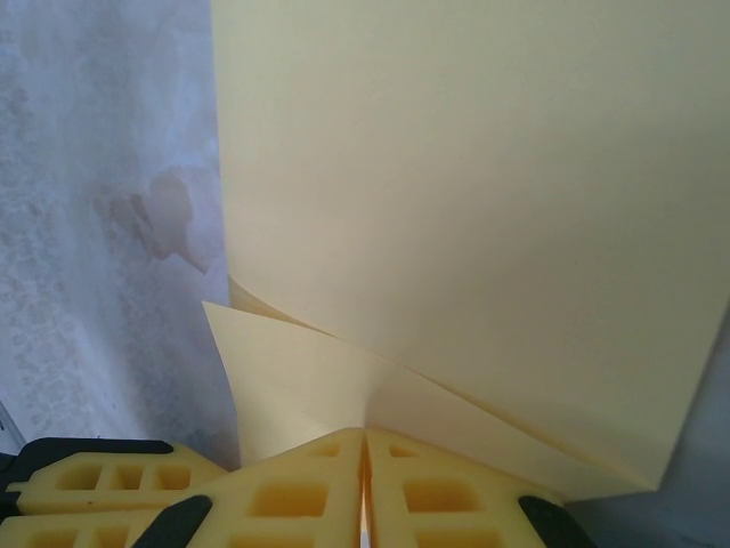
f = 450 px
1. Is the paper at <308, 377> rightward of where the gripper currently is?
no
